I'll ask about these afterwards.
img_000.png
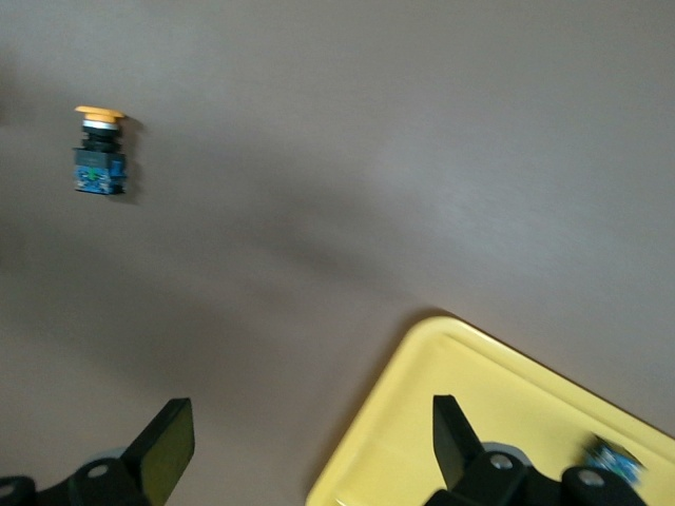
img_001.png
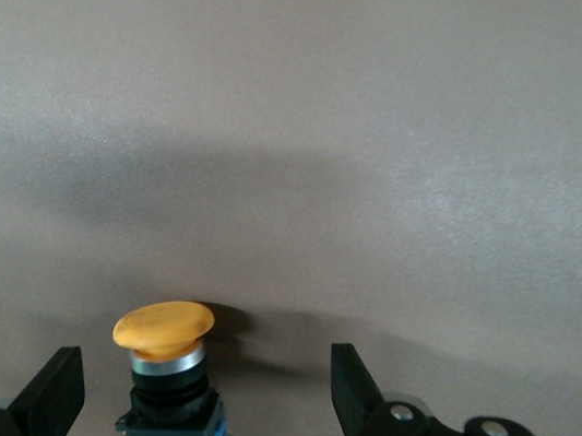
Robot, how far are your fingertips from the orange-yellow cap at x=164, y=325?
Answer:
21 millimeters, roughly.
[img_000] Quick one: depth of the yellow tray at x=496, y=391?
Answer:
386 millimeters from the camera.
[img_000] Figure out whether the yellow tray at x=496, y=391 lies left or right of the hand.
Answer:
From what I can see, right.
